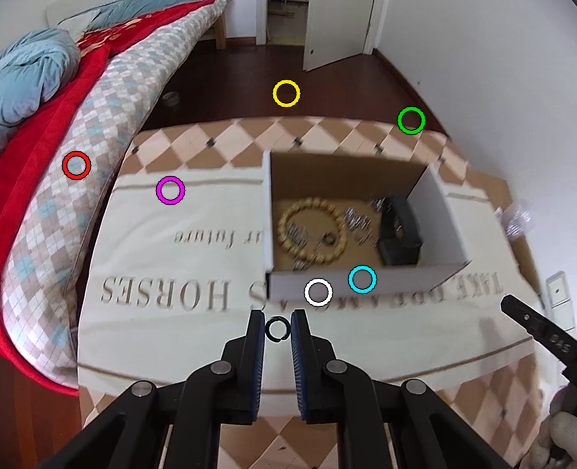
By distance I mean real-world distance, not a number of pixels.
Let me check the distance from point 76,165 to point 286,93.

Around 1163mm.

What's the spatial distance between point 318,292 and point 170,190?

Approximately 212mm.

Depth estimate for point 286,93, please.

Somewhere near 1220mm.

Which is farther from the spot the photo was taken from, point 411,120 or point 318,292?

The more distant is point 411,120.

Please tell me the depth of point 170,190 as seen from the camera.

290mm or so.

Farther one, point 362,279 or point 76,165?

Point 76,165 is further away.

